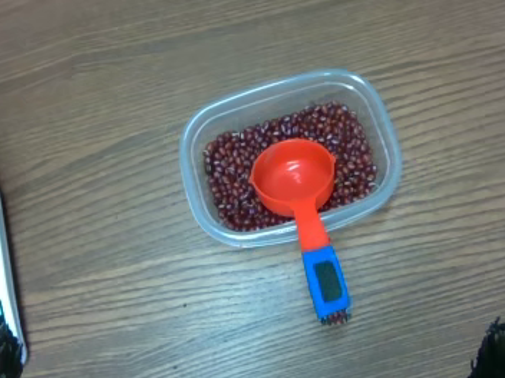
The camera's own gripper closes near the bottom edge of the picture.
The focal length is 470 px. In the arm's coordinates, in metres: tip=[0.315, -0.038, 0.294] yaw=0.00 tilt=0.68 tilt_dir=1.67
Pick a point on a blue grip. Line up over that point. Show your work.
Blue grip: at (327, 284)
Where the gripper would land: (280, 319)
Gap right in the picture ≈ 0.033 m
Gap up in the picture ≈ 0.025 m
Picture right, in the arm's axes = (cos(yaw), sin(yaw)) = (cos(0.00), sin(0.00)) = (1.000, 0.000)
Picture up, in the arm's axes = (-sin(yaw), cos(yaw)) = (0.000, 1.000)
Move = gap right * picture right + gap up * picture up = 0.033 * (1.000, 0.000) + 0.025 * (0.000, 1.000) = (0.033, 0.025) m
Target = tip + move = (0.315, -0.038) + (0.033, 0.025) = (0.348, -0.013) m
Distance to move = sqrt(0.033^2 + 0.025^2) = 0.041 m
Lined up already (within 0.02 m)? 0.041 >= 0.02, so no
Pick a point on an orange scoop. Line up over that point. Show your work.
Orange scoop: at (291, 178)
Where the gripper would land: (280, 319)
Gap right in the picture ≈ 0.011 m
Gap up in the picture ≈ 0.112 m
Picture right, in the arm's axes = (cos(yaw), sin(yaw)) = (cos(0.00), sin(0.00)) = (1.000, 0.000)
Picture up, in the arm's axes = (-sin(yaw), cos(yaw)) = (0.000, 1.000)
Move = gap right * picture right + gap up * picture up = 0.011 * (1.000, 0.000) + 0.112 * (0.000, 1.000) = (0.011, 0.112) m
Target = tip + move = (0.315, -0.038) + (0.011, 0.112) = (0.326, 0.074) m
Distance to move = sqrt(0.011^2 + 0.112^2) = 0.113 m
Lined up already (within 0.02 m)? 0.113 >= 0.02, so no
